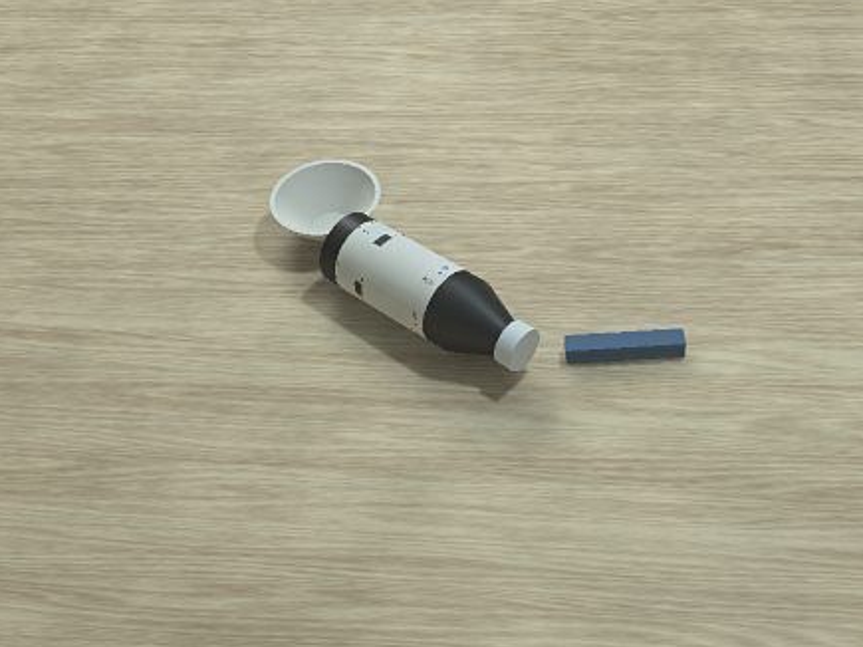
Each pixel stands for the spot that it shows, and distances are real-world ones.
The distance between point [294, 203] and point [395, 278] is 5.5 inches.
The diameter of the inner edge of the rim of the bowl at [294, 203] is 2.9 inches.
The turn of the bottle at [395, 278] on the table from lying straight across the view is 41°.
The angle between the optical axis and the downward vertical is 42°.
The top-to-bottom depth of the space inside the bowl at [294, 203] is 1.2 inches.
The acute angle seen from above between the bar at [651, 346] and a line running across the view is 0°.
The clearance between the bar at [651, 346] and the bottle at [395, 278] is 0.7 inches.
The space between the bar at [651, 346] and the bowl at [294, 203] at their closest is 6.6 inches.
